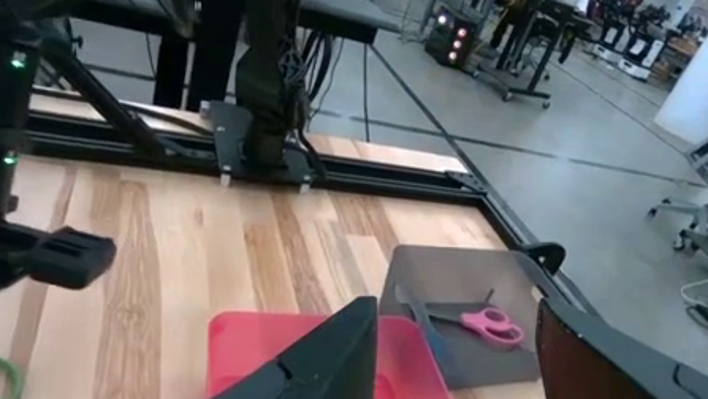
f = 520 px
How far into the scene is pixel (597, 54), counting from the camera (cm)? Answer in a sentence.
The estimated depth of pixel (597, 54) from the camera is 600.6cm.
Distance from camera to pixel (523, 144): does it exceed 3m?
yes
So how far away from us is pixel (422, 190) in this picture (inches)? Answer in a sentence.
Pixel (422, 190) appears at a camera distance of 32.4in.
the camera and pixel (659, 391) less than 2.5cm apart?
no
